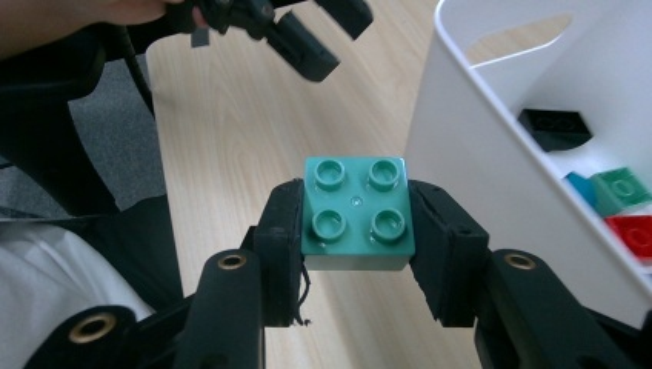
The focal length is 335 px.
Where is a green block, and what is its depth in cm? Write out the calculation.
Location: (357, 212)
Edges: (358, 157), (358, 269)
Apparent span = 269 - 157 = 112 px
Actual span ≈ 3.5 cm
Distance from the camera = focal length × actual span / apparent span = 335 × 3.5 / 112 = 10.5 cm
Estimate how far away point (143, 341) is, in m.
0.060
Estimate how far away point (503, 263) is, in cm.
6.7
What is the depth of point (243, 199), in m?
0.285
